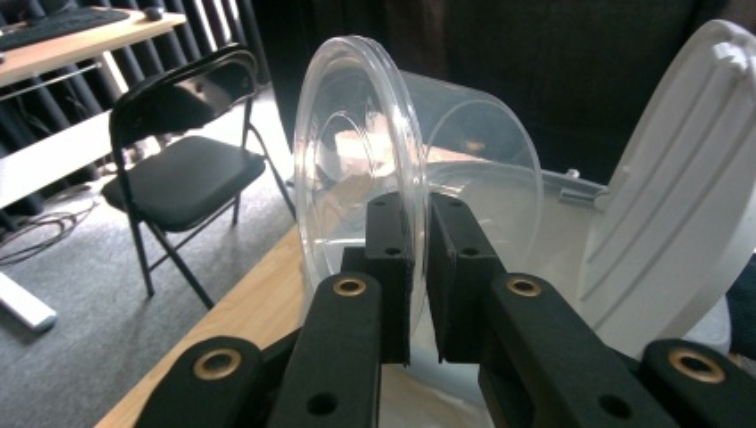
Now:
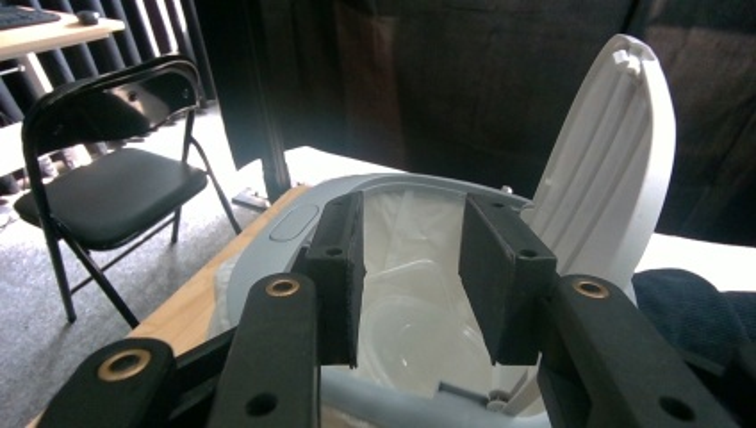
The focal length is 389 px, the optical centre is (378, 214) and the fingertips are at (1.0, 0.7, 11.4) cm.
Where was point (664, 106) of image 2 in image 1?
out of view
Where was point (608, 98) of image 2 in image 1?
[702, 88]
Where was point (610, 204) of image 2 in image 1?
[710, 199]
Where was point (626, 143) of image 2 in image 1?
[729, 137]
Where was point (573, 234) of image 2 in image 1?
[662, 225]
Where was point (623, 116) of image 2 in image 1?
[722, 109]
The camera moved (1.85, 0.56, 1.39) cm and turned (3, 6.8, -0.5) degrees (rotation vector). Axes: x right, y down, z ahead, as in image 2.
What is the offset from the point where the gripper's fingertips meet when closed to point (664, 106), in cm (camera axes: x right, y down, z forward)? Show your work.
In image 1: out of view, so can't triangulate
Depth ≈ 10.5 cm
Right of the camera = (x - centre x) · depth / focal length = (664 - 378) · 10.5 / 389 = 7.7 cm
Down from the camera = (y - centre y) · depth / focal length = (106 - 214) · 10.5 / 389 = -2.9 cm
From the fingertips = (right, down, depth) - fingertips = (7.7, -2.9, 10.5) - (1.0, 0.7, 11.4) = (6.7, -3.6, -0.9) cm
Between the fingers? no
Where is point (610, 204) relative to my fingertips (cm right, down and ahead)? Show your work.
In image 1: (710, 199)
Lens distortion: small, but the point shifts too little to triangulate reliably
Depth ≈ 12.8 cm
Right of the camera = (x - centre x) · depth / focal length = (610 - 378) · 12.8 / 389 = 7.6 cm
Down from the camera = (y - centre y) · depth / focal length = (204 - 214) · 12.8 / 389 = -0.3 cm
From the fingertips = (right, down, depth) - fingertips = (7.6, -0.3, 12.8) - (1.0, 0.7, 11.4) = (6.6, -1.0, 1.4) cm
Between the fingers? no
